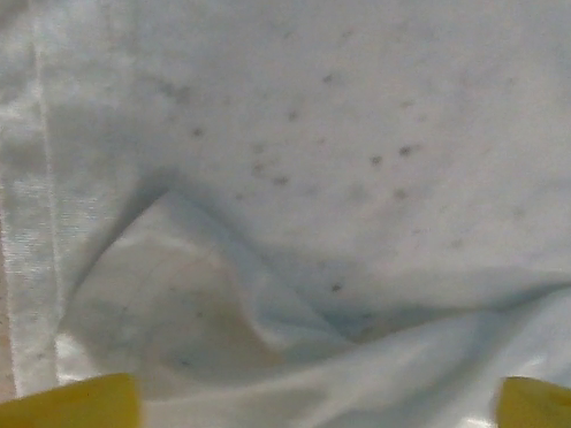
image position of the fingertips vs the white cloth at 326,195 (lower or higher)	lower
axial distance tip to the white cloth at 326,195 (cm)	6.6
